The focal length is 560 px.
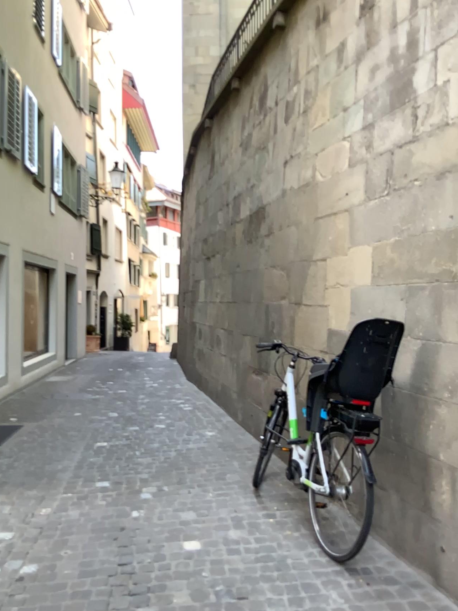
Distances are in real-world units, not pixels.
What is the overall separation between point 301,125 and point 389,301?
2098 mm

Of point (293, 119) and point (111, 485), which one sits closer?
point (111, 485)

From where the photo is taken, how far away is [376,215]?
3.49m

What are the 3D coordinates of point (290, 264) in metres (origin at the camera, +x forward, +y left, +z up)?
(4.84, -0.53, 0.36)

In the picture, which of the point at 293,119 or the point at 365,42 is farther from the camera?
the point at 293,119

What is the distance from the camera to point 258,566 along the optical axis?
3036 millimetres

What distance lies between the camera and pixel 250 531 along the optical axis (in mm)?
3447

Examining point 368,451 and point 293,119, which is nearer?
point 368,451

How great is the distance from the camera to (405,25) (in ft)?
10.6

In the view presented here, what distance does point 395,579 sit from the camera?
2871 millimetres

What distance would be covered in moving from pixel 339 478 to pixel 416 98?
2209 mm

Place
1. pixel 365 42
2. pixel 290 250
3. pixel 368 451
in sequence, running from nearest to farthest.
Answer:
pixel 368 451 → pixel 365 42 → pixel 290 250

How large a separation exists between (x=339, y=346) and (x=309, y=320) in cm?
61

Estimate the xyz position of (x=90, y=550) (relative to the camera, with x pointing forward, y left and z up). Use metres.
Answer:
(3.27, 0.80, -1.42)

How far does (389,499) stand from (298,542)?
581mm

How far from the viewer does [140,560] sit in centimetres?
313

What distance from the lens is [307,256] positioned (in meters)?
4.52

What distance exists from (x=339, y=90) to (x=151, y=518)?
325 cm

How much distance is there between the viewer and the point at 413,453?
303 cm

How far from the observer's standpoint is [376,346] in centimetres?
301

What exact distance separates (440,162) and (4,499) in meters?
3.62

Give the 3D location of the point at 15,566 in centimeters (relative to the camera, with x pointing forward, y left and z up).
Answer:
(310, 118, -144)

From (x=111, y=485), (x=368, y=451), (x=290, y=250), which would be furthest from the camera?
(x=290, y=250)
